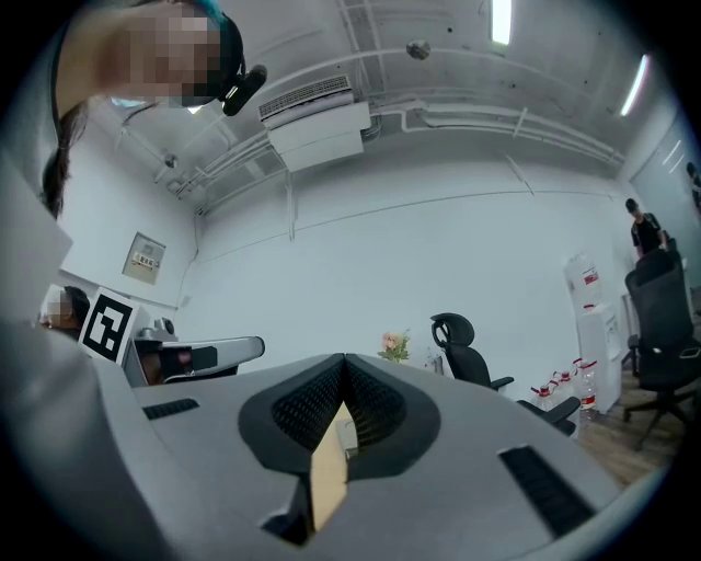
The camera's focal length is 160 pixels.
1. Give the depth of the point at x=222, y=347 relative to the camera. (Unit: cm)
About 13 cm.
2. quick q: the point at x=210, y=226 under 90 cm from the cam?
Nope.
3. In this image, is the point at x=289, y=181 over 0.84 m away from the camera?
Yep.
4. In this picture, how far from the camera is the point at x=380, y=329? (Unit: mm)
About 1109 mm.
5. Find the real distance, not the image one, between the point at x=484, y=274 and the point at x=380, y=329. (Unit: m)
About 0.89 m.
